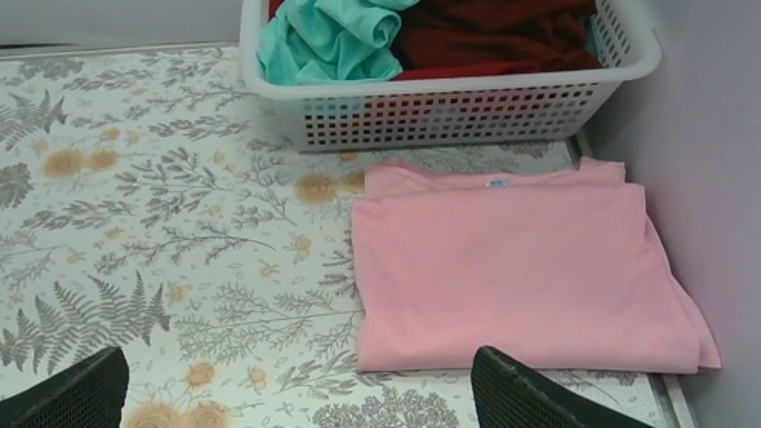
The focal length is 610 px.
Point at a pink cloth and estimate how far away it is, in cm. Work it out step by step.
Position in the image: (560, 282)
Edge pixels: (355, 266), (667, 266)
Size in the image = 667 - 355 = 312 px
Physical size ~ 24.8 cm
Distance from the camera = focal length * physical size / size in the image = 610 * 24.8 / 312 = 48.5 cm
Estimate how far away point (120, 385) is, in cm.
14.5
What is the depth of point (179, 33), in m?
0.734
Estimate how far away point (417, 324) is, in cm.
46.4
